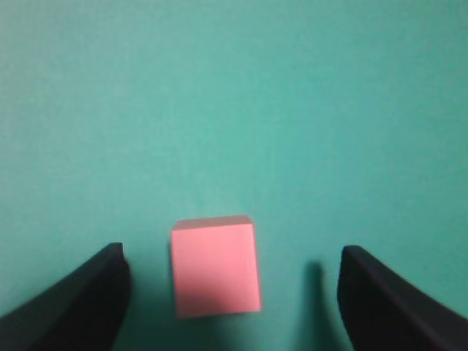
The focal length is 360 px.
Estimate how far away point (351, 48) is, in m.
0.17
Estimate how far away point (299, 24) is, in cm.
16.5
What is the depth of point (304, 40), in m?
0.17
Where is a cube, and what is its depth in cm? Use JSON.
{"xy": [216, 267], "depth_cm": 12.5}
